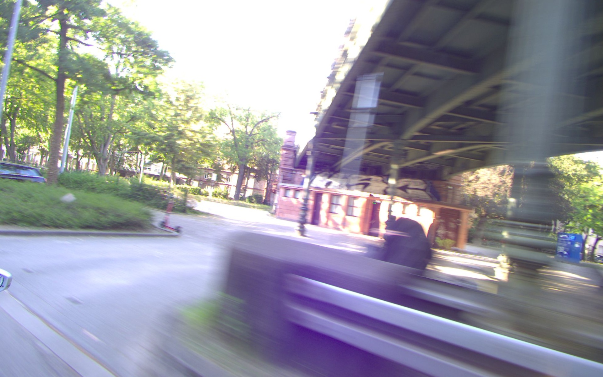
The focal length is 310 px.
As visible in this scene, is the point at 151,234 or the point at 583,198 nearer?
the point at 583,198

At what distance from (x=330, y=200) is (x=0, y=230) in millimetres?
17986

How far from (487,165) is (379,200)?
6.52 metres

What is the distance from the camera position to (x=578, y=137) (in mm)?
1837

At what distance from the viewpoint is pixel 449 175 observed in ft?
69.5

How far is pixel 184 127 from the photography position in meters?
19.0

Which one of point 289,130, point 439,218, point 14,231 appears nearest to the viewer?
point 14,231

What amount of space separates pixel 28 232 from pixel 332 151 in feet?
61.8

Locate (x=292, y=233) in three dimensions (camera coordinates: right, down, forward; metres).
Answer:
(-0.51, 1.82, 16.12)

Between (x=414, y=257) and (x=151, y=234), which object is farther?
(x=151, y=234)

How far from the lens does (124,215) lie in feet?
29.4

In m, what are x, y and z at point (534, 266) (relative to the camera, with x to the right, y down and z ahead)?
(1.29, 0.37, 1.73)

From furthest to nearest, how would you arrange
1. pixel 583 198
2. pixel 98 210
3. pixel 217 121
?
pixel 217 121 > pixel 98 210 > pixel 583 198

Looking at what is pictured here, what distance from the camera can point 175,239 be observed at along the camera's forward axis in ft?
30.8

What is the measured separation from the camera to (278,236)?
13779 mm

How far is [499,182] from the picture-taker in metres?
25.0

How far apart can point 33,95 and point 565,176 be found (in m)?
24.4

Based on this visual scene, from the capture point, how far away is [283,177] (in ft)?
92.2

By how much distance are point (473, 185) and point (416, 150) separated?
38.4ft

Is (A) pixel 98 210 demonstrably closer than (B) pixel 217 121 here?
Yes

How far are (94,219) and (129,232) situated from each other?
0.97m

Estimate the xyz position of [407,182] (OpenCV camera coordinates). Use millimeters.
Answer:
(7756, -1052, 23042)

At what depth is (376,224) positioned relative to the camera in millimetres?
21009
